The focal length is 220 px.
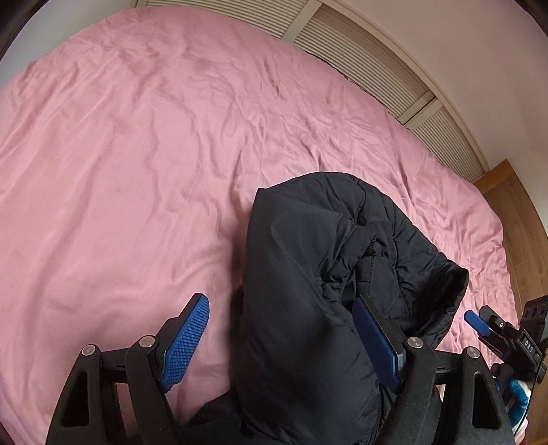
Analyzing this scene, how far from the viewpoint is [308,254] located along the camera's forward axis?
15.7 cm

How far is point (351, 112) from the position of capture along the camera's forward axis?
51.7cm

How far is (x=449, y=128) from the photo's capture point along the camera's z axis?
851 millimetres

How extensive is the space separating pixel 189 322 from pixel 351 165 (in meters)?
0.381

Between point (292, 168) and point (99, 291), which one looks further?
point (292, 168)

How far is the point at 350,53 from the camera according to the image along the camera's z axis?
2.392ft

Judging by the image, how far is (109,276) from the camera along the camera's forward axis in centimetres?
13.5

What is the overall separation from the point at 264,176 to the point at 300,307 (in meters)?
0.176

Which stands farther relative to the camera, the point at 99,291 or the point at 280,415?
the point at 99,291

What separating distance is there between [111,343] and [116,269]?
0.191ft

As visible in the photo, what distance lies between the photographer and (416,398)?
0.038 meters

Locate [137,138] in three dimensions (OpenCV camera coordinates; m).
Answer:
(-0.147, -0.093, 0.196)

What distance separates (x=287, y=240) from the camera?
158 mm

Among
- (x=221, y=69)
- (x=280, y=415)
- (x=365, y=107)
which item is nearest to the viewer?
(x=280, y=415)

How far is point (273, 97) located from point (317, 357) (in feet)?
1.345

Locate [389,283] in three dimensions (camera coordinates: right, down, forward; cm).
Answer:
(14.2, 7.3, 24.1)

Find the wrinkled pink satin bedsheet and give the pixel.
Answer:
(132,154)

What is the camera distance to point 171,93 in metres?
0.251

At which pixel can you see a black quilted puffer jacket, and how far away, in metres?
(312, 298), 0.138 metres
